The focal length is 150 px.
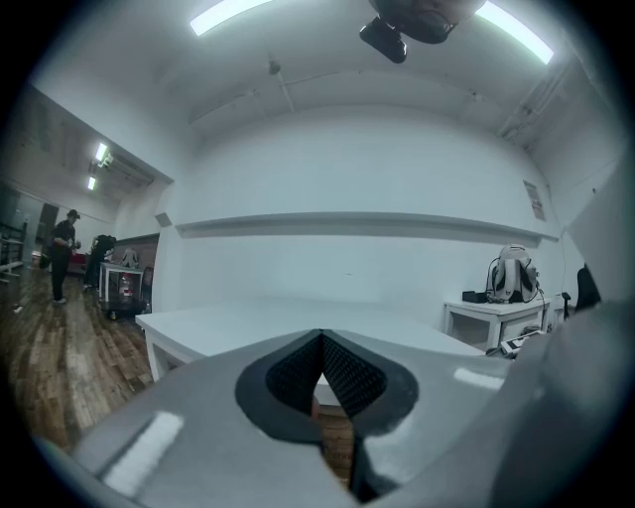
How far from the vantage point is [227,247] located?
4.733ft

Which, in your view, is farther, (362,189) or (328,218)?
(328,218)

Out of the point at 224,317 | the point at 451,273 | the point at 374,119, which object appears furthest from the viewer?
the point at 374,119

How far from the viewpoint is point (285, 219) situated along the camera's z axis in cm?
133.4

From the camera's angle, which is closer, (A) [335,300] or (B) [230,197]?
(A) [335,300]

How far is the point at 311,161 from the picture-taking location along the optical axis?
49.57 inches

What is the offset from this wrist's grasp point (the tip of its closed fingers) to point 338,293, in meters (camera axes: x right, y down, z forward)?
(0.152, 0.258, 1.075)

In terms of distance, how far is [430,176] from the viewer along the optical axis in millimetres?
1048

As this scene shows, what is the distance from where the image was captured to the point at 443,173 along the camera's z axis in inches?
40.49

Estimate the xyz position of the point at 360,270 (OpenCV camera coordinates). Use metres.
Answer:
(0.336, 0.126, 1.182)

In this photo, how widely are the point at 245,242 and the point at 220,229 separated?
41.4 cm

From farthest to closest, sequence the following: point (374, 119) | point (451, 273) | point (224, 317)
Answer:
point (374, 119)
point (451, 273)
point (224, 317)

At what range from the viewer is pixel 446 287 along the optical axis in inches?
40.29

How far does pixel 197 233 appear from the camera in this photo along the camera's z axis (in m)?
1.570

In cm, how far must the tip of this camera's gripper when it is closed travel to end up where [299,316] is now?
58.4

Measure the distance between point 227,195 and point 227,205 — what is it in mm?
127

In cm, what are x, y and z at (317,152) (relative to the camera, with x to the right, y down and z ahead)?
(-2.0, -98.0, 126.6)

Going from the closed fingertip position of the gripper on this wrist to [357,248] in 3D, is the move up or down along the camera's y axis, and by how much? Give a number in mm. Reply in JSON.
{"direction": "up", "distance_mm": 105}

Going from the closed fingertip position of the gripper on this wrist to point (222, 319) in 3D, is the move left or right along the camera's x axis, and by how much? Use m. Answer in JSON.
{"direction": "left", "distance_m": 0.357}

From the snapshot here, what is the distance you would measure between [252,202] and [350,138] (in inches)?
44.90

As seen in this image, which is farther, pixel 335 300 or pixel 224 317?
pixel 335 300

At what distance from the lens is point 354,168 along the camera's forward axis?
46.26 inches

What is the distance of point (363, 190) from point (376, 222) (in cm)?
28.8

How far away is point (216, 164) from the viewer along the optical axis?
4.978 ft

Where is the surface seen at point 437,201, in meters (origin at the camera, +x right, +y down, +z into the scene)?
(0.970, -0.437, 1.009)

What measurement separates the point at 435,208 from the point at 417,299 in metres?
0.748

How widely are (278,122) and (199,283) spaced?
2.143m
